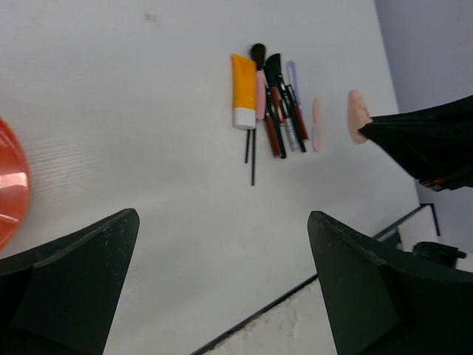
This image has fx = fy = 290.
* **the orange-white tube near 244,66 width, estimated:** 3.5 cm.
